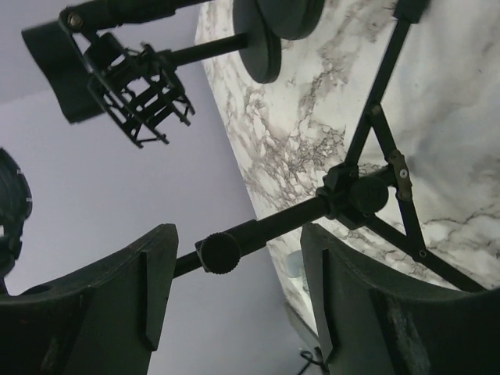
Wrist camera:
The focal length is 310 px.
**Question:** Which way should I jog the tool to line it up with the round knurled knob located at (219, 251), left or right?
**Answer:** left

